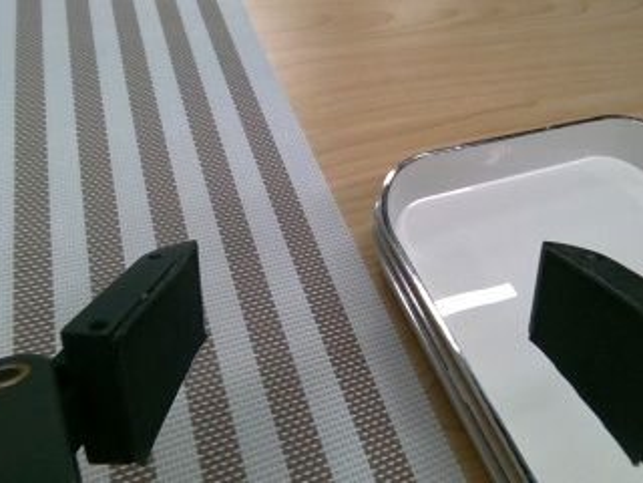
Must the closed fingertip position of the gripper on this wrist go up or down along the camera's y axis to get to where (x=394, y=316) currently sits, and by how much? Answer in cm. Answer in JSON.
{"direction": "down", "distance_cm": 1.9}

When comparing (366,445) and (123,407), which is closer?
(123,407)

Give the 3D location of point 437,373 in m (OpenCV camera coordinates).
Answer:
(0.035, 0.040, 0.131)

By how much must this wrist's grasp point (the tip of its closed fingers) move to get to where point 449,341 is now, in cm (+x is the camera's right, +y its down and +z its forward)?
(2.3, 2.0, 0.5)

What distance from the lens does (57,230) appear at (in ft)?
0.510

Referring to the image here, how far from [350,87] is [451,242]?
0.336ft

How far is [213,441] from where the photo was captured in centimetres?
12.4

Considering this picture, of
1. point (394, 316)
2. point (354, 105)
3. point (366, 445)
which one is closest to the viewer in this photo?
point (366, 445)

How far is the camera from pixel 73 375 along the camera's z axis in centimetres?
6.5

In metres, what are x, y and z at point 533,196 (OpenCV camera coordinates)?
(0.092, -0.020, 0.188)

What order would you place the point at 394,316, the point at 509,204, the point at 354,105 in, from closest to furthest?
the point at 394,316 < the point at 509,204 < the point at 354,105

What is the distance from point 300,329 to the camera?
147mm

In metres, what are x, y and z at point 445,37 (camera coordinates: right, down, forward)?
(0.076, -0.126, 0.267)

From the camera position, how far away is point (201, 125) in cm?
19.5

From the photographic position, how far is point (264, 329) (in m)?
0.146

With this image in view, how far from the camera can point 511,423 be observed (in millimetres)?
138

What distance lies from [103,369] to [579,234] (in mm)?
186

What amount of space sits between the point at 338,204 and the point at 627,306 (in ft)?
0.396

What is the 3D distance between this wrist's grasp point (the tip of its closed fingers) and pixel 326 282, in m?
0.047

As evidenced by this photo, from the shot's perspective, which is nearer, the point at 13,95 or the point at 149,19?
the point at 13,95

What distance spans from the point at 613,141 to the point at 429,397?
149 millimetres

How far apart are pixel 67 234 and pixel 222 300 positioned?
6.1 centimetres

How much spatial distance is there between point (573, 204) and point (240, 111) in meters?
0.156

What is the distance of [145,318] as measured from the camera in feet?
0.235

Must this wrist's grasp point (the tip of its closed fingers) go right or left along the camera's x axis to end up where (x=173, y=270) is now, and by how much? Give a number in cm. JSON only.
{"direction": "left", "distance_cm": 4.0}

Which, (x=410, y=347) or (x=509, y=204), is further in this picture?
(x=509, y=204)

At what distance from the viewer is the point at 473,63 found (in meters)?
0.255
